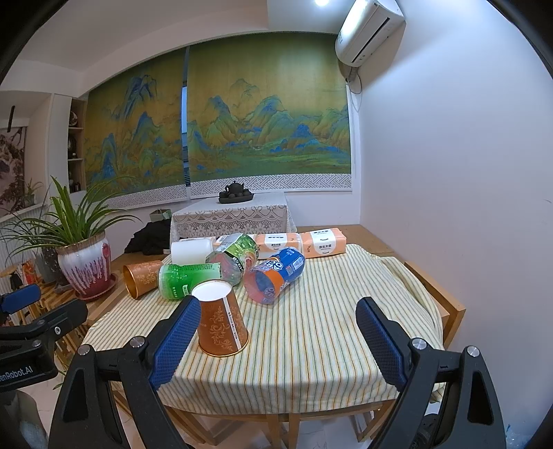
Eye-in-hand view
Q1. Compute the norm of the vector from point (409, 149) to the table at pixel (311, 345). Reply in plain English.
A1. I get 1232 millimeters.

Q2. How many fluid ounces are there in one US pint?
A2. 16 fluid ounces

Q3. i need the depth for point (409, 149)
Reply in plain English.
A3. It's about 997 millimeters away.

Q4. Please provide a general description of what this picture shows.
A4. The picture shows a table with a striped cloth holding several cups and cylindrical containers, in a room with landscape-patterned blinds, a potted plant and a wall-mounted air conditioner, with black gripper parts at the edges of the view.

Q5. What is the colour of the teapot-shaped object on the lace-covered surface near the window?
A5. Black

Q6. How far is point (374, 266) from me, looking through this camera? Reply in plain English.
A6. Approximately 460 millimeters.

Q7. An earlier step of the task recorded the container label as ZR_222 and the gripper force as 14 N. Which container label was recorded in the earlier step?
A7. ZR_222

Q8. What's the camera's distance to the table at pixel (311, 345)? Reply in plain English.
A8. Somewhere near 260 millimeters.

